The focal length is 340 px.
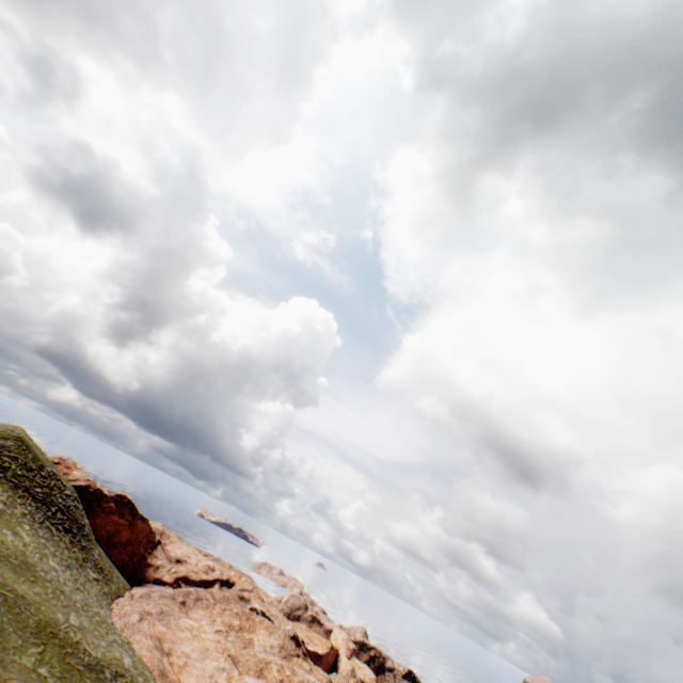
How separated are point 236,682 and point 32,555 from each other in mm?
22515

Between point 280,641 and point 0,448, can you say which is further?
point 280,641

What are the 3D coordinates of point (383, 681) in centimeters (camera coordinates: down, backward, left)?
(7838, -7875, -972)

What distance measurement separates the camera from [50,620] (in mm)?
21578

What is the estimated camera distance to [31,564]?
86.9 ft

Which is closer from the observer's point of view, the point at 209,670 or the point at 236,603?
the point at 209,670

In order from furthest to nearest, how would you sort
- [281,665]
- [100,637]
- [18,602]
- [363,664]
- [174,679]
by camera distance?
1. [363,664]
2. [281,665]
3. [174,679]
4. [100,637]
5. [18,602]

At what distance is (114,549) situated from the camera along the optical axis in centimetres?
5172

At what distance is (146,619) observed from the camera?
112ft

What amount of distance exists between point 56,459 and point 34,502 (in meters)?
22.6

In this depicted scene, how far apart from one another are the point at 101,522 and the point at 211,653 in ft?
85.5

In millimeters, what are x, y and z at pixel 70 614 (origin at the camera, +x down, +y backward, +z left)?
(19799, -24797, 19644)

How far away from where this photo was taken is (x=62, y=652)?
20.3 meters

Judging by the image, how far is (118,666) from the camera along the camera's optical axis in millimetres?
23812

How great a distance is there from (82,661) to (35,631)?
3.68 m

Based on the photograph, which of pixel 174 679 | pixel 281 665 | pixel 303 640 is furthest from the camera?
pixel 303 640

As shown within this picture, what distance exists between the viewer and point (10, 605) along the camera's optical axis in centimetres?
1966

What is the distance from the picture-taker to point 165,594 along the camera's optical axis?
44.8m

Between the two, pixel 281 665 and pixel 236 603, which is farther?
pixel 236 603

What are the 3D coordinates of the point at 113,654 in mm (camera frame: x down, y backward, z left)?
(22342, -24359, 16252)

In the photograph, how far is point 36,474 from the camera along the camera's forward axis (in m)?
38.1

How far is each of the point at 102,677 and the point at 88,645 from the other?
2415mm

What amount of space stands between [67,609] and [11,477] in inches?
695
